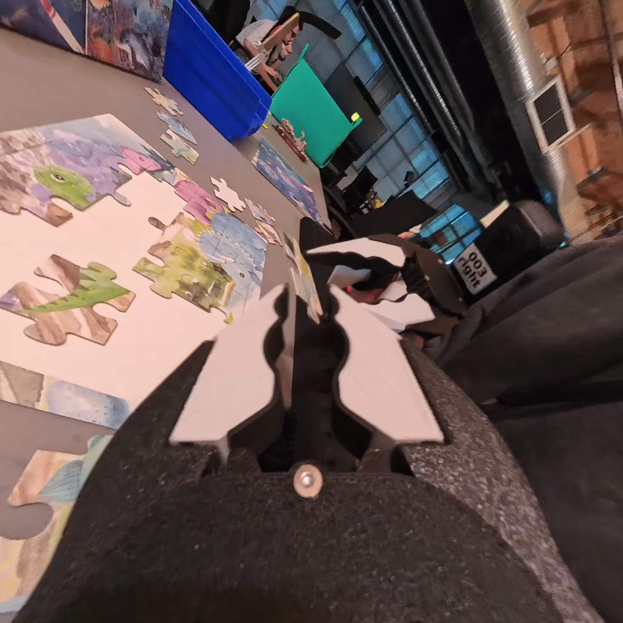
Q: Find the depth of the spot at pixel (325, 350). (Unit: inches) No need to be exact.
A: 11 inches
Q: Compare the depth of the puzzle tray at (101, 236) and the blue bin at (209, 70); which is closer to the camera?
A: The puzzle tray
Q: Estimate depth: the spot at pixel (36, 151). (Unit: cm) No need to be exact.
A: 19 centimeters
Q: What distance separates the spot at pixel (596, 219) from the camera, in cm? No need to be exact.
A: 383 centimeters
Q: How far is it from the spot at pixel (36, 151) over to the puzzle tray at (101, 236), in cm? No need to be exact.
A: 8 centimeters
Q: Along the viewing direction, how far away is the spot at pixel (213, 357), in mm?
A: 86 millimeters
